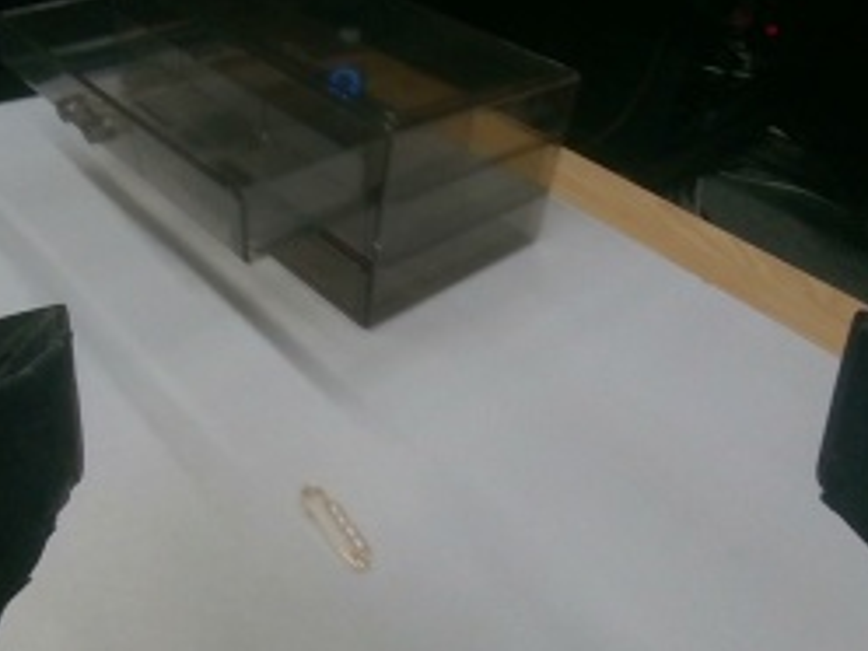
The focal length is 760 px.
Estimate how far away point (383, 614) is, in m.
0.253
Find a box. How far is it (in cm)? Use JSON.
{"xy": [358, 124], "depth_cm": 31.2}
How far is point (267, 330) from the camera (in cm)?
35.9
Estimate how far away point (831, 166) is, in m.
1.747
